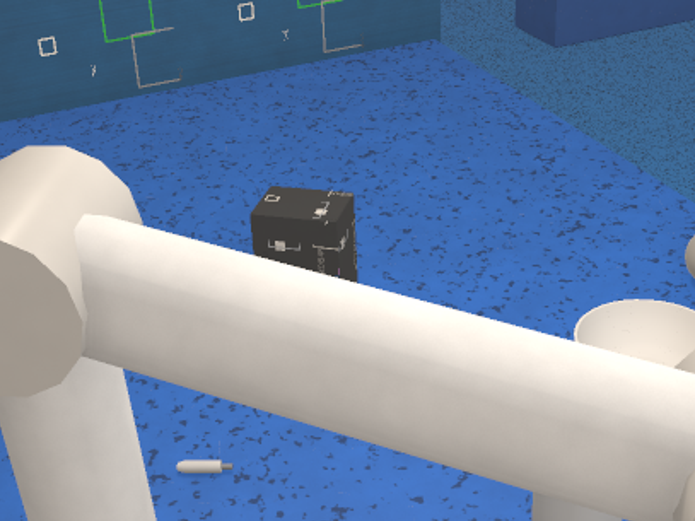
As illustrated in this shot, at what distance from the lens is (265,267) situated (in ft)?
1.959

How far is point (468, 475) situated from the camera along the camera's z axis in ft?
3.495

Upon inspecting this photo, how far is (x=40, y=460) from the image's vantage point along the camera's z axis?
0.661 m

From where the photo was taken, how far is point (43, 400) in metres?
0.639

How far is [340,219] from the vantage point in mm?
1159
